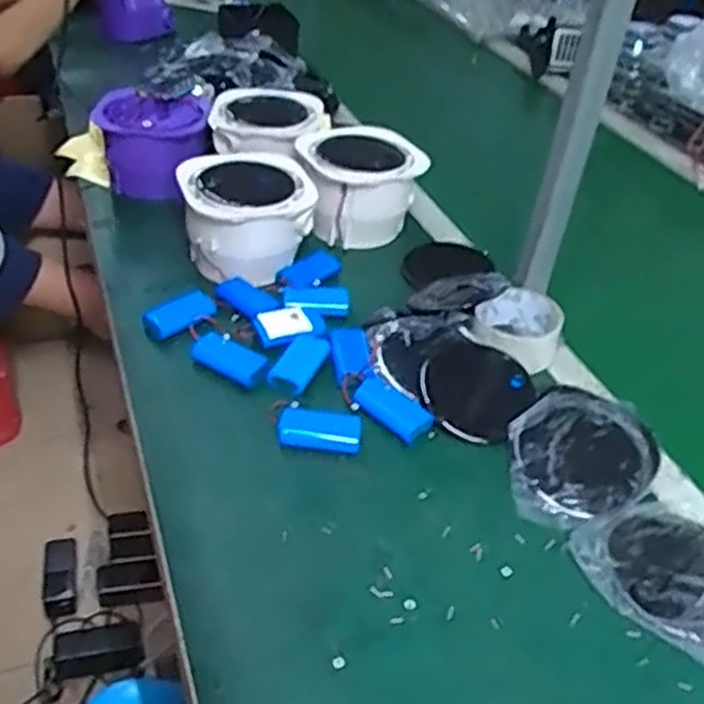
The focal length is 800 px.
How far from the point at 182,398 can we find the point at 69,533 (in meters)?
0.939

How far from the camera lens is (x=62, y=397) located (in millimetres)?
1780

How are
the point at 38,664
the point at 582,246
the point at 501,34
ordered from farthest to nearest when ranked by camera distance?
the point at 501,34 → the point at 582,246 → the point at 38,664

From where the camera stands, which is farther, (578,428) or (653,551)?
(578,428)

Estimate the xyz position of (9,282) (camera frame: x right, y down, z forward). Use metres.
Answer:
(-0.601, -0.122, 1.374)

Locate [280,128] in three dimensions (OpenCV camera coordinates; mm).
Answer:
(-89, -278, 977)

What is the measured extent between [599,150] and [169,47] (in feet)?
2.646

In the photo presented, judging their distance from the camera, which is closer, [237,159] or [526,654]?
[526,654]

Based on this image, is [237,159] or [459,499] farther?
[237,159]

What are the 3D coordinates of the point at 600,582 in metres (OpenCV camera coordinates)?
(0.180, 0.166, 0.607)

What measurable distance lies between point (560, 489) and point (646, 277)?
2.734ft

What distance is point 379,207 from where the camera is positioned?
932mm

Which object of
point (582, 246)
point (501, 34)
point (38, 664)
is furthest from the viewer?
point (501, 34)

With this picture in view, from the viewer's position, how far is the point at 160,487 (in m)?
0.639

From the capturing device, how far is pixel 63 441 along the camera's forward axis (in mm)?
1711

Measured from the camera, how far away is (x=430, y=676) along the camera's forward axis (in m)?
0.537

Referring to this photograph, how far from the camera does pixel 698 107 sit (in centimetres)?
113.9

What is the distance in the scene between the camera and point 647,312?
4.584 feet

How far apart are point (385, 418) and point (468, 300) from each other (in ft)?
0.557

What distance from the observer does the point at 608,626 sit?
0.581 m

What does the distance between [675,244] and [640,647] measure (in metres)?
0.927

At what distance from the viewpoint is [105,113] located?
0.985 m

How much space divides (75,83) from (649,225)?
3.273 feet
